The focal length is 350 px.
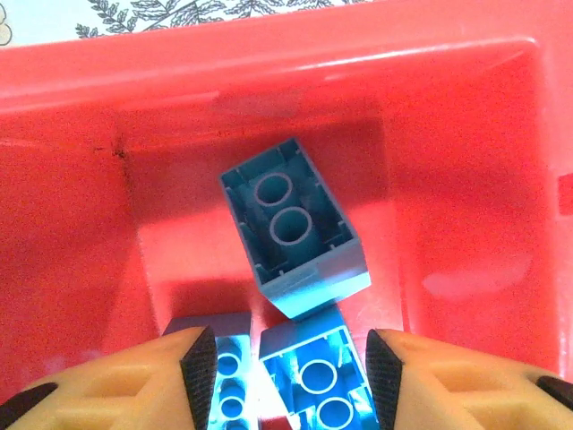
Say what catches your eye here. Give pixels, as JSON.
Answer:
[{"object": "red bin", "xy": [448, 133]}]

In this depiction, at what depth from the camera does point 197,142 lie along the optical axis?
0.127 m

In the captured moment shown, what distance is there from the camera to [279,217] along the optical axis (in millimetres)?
108

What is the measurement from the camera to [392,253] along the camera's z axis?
0.136m

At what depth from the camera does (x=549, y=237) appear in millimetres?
63

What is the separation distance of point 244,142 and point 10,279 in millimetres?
80

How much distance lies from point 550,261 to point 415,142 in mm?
54

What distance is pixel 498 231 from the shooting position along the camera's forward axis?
0.076m

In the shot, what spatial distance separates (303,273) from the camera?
9.9cm

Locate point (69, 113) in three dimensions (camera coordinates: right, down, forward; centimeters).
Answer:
(-3.9, -1.8, 6.1)

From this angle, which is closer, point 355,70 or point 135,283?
point 355,70

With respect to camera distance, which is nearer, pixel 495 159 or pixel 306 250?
pixel 495 159

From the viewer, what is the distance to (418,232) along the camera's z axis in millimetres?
117

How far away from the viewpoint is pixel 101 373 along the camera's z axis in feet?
0.221

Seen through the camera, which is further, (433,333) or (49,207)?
(433,333)

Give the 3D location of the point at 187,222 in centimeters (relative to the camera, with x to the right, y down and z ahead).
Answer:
(-3.8, 0.3, 13.1)

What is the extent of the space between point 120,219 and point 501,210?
11.4 cm

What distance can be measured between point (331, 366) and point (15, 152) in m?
0.110
